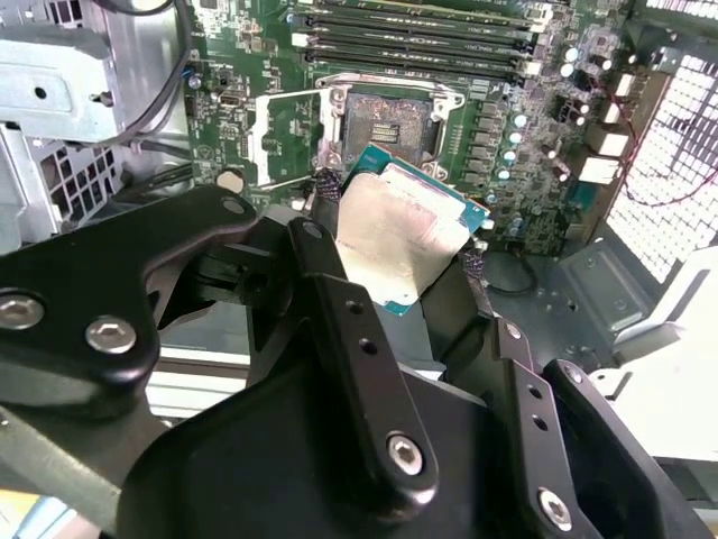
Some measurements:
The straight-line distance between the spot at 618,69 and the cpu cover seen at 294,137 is 22.2 cm.
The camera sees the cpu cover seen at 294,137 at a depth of 32.4 cm.
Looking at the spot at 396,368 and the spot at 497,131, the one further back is the spot at 497,131.
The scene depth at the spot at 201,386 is 25.5 cm.
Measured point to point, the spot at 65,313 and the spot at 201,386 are 21.0 cm apart.
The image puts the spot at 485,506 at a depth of 6.9 cm.
